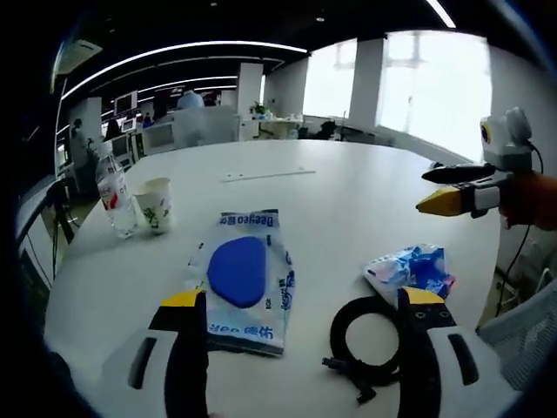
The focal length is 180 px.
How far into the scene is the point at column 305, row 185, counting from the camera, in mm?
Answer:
477
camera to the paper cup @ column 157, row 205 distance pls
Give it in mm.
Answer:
232
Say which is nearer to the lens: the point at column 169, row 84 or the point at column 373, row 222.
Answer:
point at column 373, row 222
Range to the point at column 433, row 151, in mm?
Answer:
1700
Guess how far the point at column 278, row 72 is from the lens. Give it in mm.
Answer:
4715
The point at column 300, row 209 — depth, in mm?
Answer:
366
